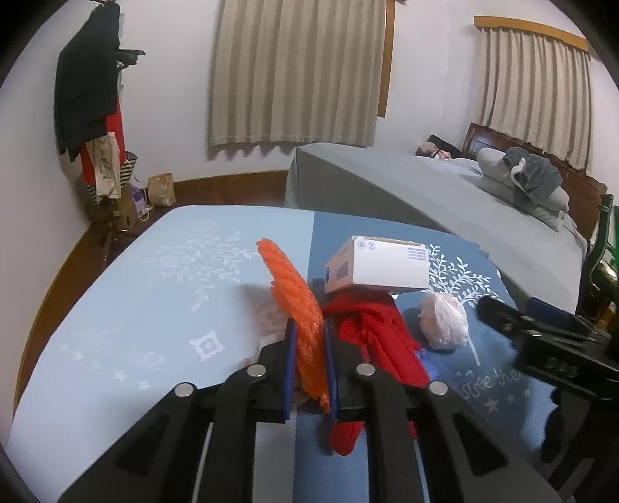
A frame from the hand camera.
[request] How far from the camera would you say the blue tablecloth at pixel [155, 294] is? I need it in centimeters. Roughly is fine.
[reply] About 21 centimeters
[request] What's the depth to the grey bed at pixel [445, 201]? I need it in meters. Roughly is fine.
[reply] About 0.75 meters
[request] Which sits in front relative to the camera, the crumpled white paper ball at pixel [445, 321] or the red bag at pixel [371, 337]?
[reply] The red bag
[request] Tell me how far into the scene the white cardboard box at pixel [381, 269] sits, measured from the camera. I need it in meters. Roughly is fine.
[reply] About 0.14 meters
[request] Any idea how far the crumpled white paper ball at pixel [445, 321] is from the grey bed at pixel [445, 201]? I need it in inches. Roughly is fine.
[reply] About 29 inches
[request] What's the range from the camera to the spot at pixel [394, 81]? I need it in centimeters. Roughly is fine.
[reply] About 184 centimeters
